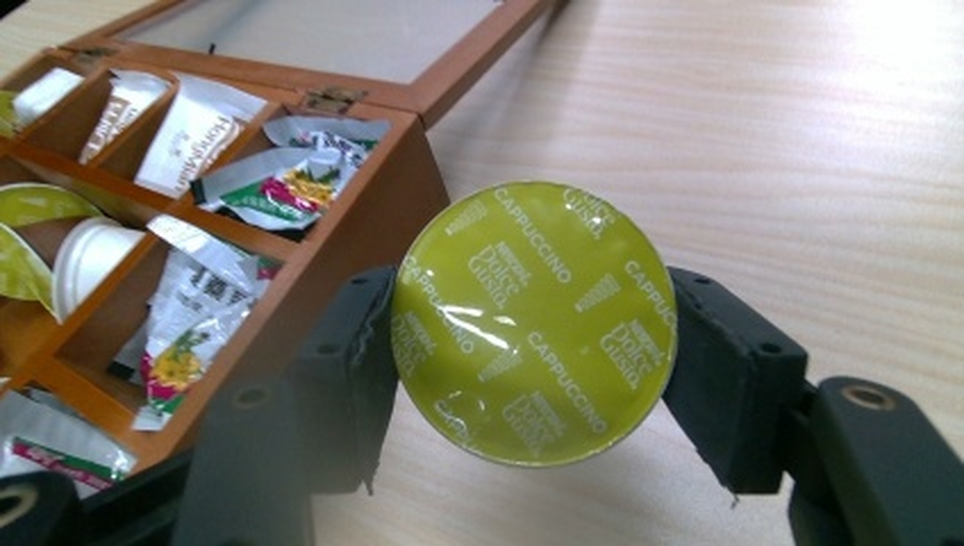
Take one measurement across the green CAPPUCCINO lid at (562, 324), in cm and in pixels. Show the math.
Real size: about 4.9 cm
Opposite edges: (392, 324), (674, 324)
Size in the image = 674 - 392 = 282 px
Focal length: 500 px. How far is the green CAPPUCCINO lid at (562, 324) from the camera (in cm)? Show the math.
Depth = focal length * real size / size in the image = 500 * 4.9 / 282 = 8.7 cm
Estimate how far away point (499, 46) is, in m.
0.22
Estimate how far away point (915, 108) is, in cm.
19.8
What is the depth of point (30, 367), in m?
0.15
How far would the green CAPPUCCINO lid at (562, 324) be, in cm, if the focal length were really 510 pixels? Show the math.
Depth = focal length * real size / size in the image = 510 * 4.9 / 282 = 8.9 cm
